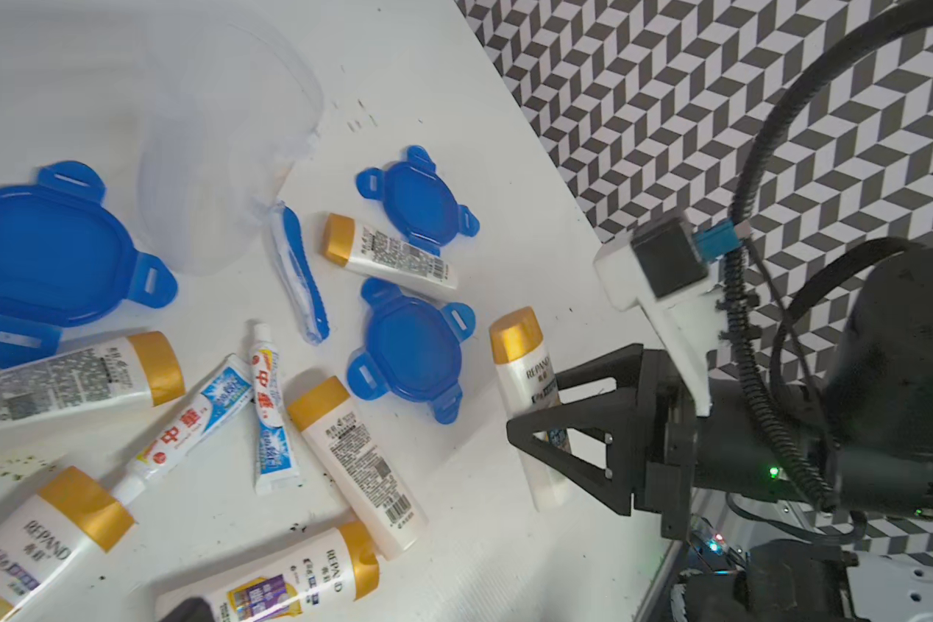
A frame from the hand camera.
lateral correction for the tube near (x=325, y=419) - Left
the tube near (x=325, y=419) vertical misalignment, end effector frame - Down 11.4 centimeters
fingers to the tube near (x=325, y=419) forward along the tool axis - 21.0 centimeters
